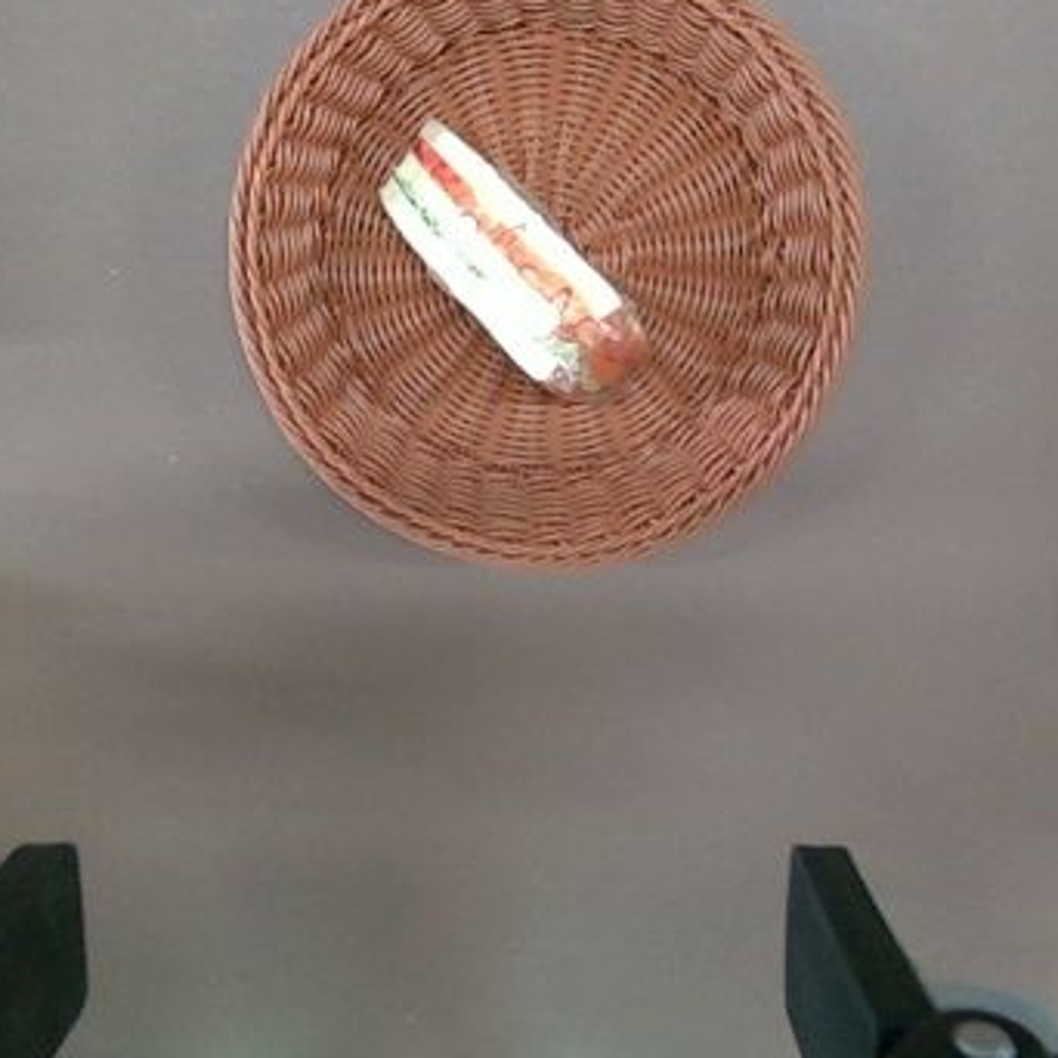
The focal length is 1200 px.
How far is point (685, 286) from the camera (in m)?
0.60
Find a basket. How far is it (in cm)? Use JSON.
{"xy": [310, 341], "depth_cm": 58.8}
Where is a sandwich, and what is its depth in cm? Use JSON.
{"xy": [511, 264], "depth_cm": 50.8}
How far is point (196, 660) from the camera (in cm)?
65.7
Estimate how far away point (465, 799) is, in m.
0.68
